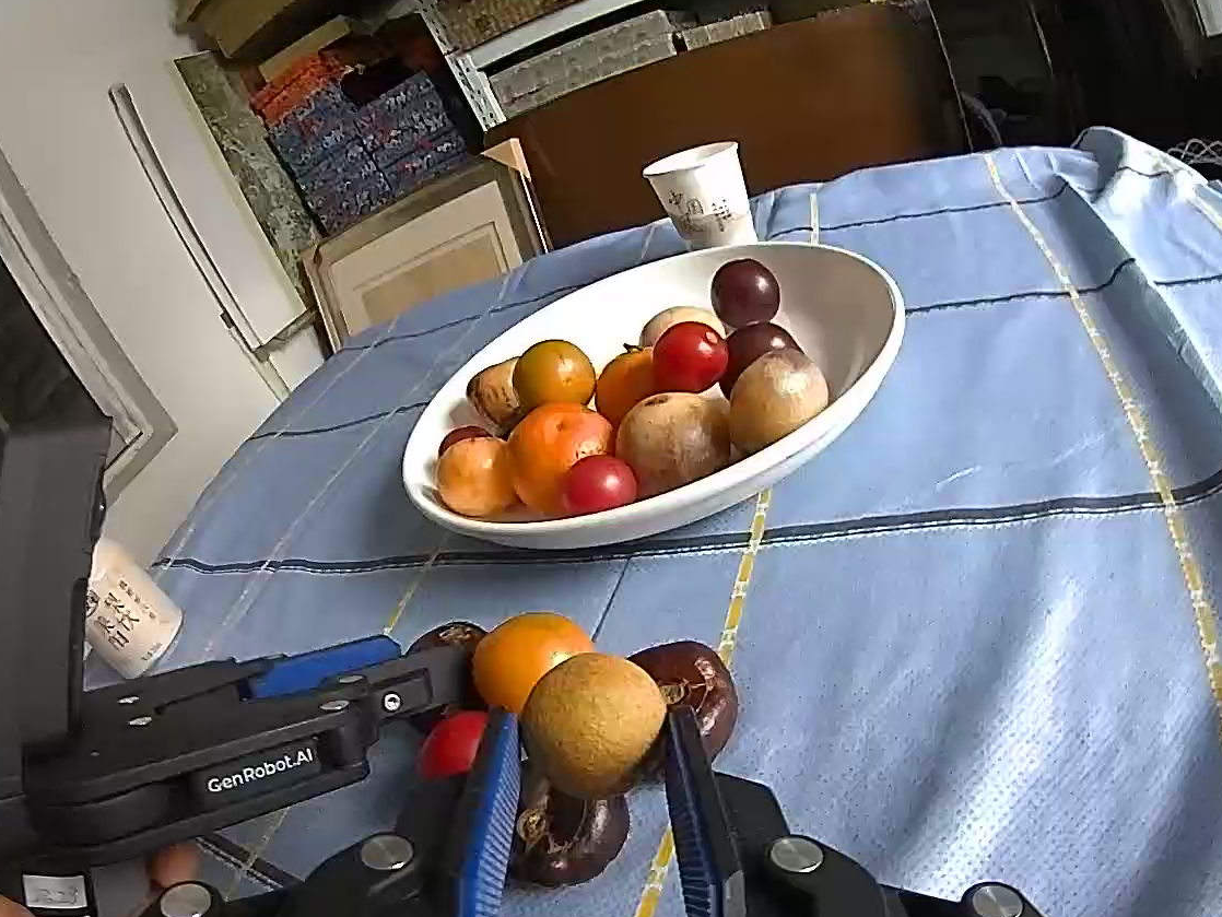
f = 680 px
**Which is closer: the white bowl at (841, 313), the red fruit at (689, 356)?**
red fruit

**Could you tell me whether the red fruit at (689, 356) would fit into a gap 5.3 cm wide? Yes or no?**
yes

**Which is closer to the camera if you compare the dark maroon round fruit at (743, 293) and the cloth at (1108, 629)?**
cloth

